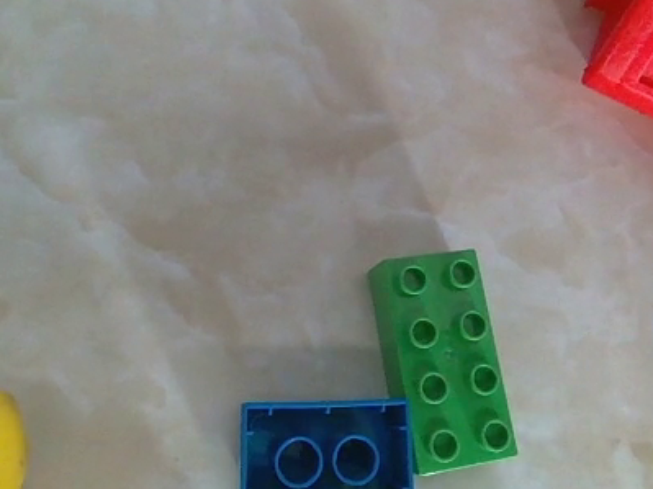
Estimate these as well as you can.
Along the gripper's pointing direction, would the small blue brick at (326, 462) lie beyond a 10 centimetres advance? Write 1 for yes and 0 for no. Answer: 0
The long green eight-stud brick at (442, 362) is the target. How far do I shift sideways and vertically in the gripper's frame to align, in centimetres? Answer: 3.0 right / 5.8 down
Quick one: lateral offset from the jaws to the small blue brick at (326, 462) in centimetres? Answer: 0.5 left
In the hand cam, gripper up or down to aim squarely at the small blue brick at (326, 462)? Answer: down
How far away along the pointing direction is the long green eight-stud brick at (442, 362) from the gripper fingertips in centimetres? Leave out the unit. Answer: 8.3
